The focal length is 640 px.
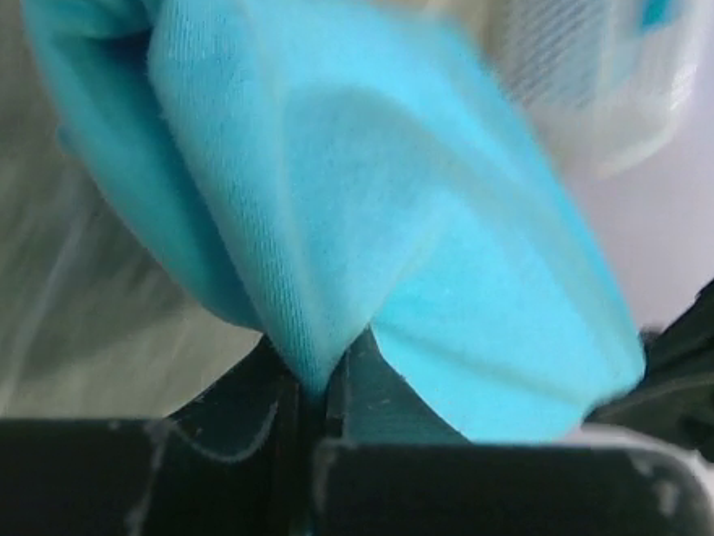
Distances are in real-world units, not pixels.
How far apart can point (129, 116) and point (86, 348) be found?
147mm

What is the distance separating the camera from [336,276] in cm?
11.8

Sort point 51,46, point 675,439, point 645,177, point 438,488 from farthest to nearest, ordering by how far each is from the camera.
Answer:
1. point 645,177
2. point 675,439
3. point 51,46
4. point 438,488

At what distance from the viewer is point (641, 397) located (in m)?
0.281

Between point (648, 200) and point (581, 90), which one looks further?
point (648, 200)

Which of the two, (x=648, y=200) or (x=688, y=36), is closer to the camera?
(x=688, y=36)

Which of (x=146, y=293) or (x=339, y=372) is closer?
(x=339, y=372)

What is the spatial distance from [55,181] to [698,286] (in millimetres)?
727

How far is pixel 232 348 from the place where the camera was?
312 mm

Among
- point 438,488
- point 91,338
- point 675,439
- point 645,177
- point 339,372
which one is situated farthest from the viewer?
point 645,177

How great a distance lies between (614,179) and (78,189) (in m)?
0.676

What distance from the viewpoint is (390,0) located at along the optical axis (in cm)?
34.0

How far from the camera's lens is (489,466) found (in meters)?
0.033

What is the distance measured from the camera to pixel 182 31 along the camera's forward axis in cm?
11.1

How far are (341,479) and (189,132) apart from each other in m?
0.088

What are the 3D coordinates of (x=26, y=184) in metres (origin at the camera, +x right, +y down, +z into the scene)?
(-0.106, -0.027, 0.202)

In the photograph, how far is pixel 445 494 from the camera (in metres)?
0.032

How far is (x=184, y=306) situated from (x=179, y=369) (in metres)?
0.030

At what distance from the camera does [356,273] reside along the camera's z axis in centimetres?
12.3

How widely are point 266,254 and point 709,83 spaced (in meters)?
0.722

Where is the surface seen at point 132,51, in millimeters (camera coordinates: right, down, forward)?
(-45, -43, 124)

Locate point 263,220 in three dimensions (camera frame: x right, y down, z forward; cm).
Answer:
(-1.6, -0.8, 10.7)

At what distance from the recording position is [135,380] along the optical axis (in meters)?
0.265
